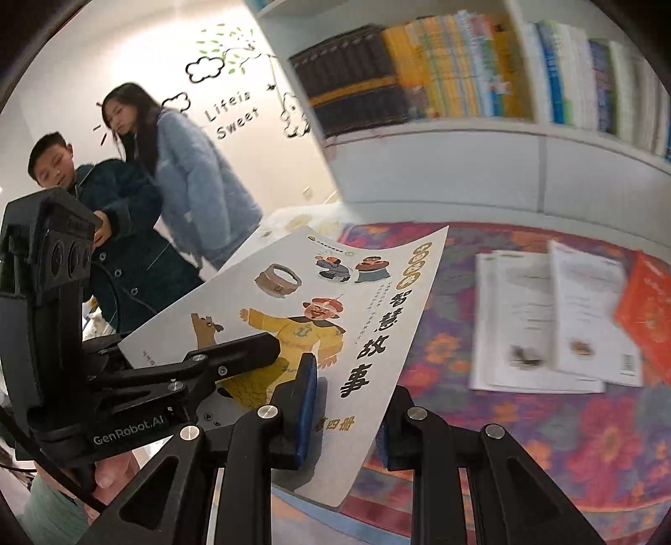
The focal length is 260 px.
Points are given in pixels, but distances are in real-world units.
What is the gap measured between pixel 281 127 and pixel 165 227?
1.362 m

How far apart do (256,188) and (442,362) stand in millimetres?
1722

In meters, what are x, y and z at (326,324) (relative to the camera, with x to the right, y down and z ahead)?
(-0.008, 0.018, 0.162)

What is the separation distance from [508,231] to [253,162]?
1683 millimetres

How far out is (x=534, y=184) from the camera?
36.1cm

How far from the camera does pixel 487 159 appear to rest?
38.5 cm

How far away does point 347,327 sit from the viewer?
0.148m

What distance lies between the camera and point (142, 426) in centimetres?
6.2

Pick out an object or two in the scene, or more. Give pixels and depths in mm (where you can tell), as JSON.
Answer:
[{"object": "flowered cloth", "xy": [524, 440]}, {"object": "wall sticker", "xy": [233, 115], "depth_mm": 1322}]

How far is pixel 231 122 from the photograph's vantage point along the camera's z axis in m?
1.331

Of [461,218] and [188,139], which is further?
[188,139]

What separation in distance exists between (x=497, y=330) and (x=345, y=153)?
486 millimetres

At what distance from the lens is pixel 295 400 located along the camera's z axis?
0.087m

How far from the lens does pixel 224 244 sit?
2.871ft

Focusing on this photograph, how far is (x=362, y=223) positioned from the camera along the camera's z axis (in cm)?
55.7

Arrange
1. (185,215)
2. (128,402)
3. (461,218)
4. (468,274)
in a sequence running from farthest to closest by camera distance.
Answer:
(185,215)
(461,218)
(468,274)
(128,402)

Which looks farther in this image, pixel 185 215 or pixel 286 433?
pixel 185 215

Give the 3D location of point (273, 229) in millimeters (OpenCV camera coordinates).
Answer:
(-188, -193, 714)
